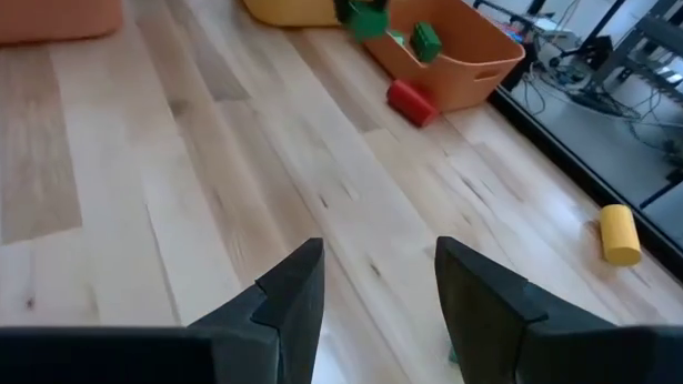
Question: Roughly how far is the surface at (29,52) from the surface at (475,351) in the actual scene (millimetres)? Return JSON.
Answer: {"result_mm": 481}

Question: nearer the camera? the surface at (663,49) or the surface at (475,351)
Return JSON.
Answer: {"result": "surface at (475,351)"}

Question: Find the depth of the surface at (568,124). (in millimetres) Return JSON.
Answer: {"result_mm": 2336}

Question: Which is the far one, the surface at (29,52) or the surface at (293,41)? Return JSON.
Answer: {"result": "surface at (293,41)"}

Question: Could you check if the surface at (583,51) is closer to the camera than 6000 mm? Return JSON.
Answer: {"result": true}

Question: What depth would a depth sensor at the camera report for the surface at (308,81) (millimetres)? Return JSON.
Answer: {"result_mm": 439}

